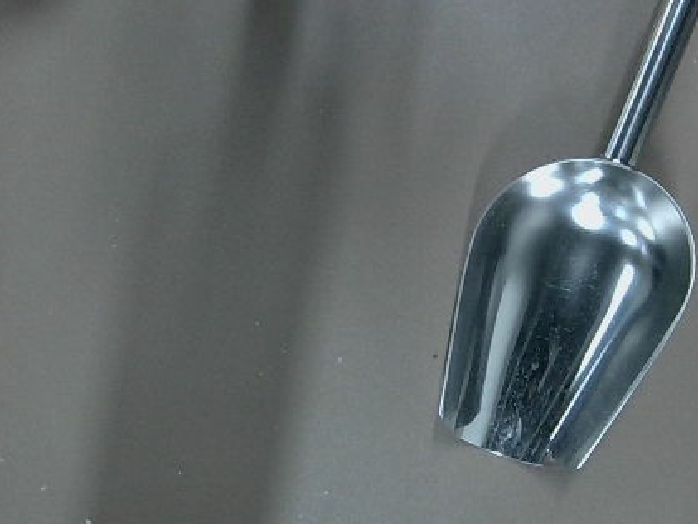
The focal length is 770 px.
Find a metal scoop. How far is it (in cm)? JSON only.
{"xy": [576, 284], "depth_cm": 34.7}
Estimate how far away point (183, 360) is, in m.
0.37
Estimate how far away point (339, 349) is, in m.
0.37
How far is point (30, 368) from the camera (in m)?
0.37
